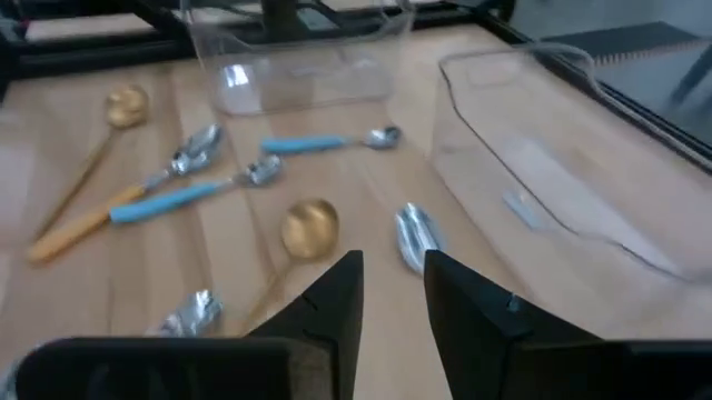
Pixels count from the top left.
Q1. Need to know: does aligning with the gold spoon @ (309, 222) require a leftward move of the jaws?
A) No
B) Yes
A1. B

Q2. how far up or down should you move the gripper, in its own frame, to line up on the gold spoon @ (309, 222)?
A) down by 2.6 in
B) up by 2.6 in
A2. A

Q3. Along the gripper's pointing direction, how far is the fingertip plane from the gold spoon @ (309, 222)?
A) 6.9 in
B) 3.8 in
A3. A

